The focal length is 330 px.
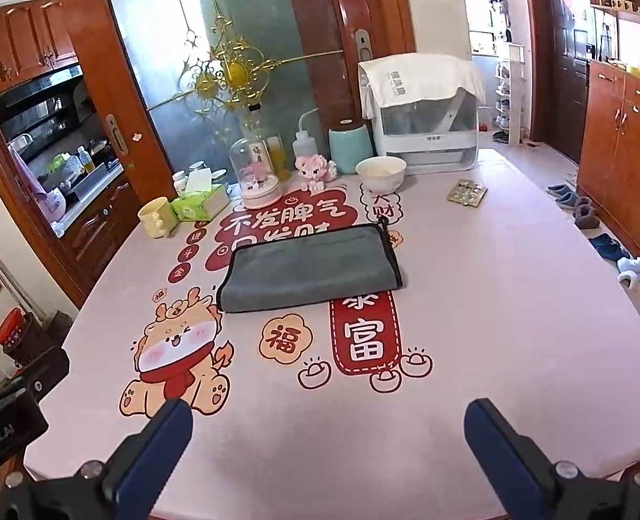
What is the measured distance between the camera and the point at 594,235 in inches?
60.37

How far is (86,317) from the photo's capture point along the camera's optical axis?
0.625 meters

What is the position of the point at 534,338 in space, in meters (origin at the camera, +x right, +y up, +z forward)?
(0.297, -0.099, 0.365)

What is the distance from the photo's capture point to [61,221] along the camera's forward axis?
130.5cm

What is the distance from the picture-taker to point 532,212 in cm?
58.1

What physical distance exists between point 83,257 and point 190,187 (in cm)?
109.6

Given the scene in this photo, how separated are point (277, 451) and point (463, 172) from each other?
756 mm

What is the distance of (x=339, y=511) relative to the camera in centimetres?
26.0

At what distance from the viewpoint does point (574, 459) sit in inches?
8.90

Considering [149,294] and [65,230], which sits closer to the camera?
[149,294]

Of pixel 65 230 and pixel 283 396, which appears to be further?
pixel 65 230

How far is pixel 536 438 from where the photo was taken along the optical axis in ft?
0.865

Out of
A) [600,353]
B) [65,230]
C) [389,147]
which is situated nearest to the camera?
[600,353]

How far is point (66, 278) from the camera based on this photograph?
121.8 cm

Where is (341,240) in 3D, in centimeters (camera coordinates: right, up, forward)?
(4.0, 3.7, 60.5)

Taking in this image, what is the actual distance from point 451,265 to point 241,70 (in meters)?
0.753

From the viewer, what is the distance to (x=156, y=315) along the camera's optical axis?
1.860 feet

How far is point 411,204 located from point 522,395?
0.460m

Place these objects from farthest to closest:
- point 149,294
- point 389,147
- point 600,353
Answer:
point 389,147 > point 149,294 > point 600,353

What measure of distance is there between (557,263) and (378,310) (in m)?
0.342

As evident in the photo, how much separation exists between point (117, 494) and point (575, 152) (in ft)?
11.288

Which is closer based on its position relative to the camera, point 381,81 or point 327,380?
point 327,380

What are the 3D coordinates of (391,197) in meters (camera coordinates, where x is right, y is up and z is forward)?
(0.161, 0.143, 0.711)
